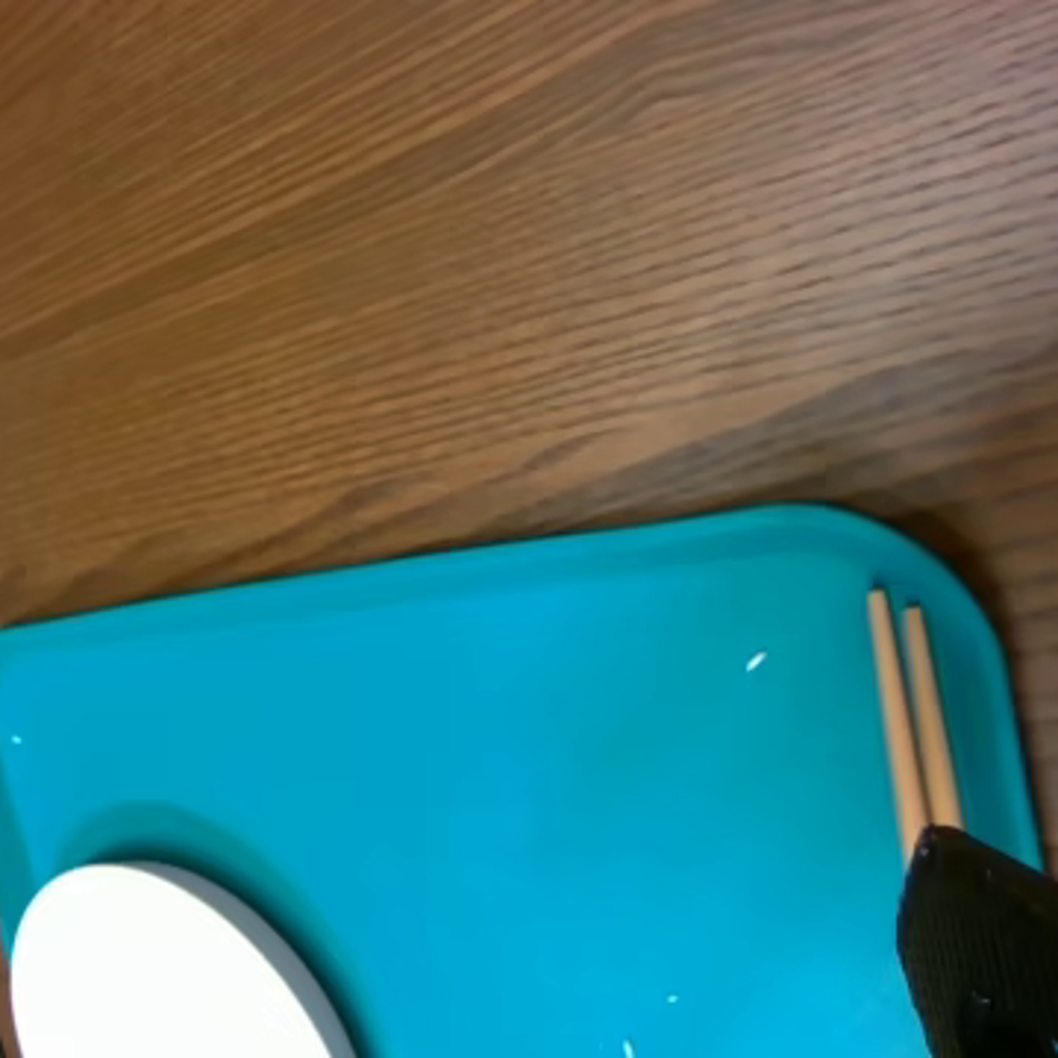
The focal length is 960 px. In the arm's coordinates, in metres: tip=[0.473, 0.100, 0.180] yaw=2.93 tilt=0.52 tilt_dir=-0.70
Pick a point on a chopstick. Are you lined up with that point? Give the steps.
Chopstick: at (915, 753)
Where the gripper would land: (751, 543)
Offset right in the picture ≈ 0.044 m
Offset up in the picture ≈ -0.051 m
Picture right, in the arm's axes = (cos(yaw), sin(yaw)) = (cos(2.93), sin(2.93)) = (-0.978, 0.210)
Picture up, in the arm's axes = (-sin(yaw), cos(yaw)) = (-0.210, -0.978)
Move = offset right × picture right + offset up × picture up = 0.044 × (-0.978, 0.210) + (-0.051) × (-0.210, -0.978) = (-0.032, 0.059) m
New position = tip + move = (0.473, 0.100) + (-0.032, 0.059) = (0.441, 0.159) m
Length of the move = √((-0.032)² + 0.059²) = 0.067 m
Lined up (within 0.02 m)? 0.067 ≥ 0.02, so no
